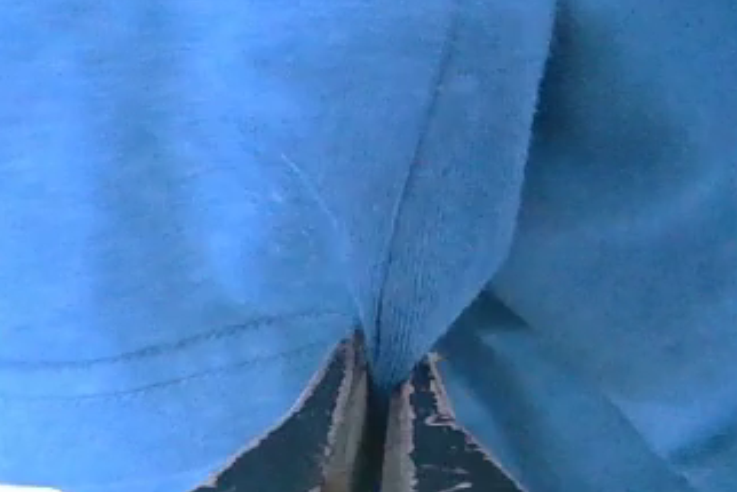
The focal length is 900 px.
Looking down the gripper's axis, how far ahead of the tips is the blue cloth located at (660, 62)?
25 millimetres
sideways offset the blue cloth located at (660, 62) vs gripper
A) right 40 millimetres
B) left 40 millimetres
A) right 40 millimetres
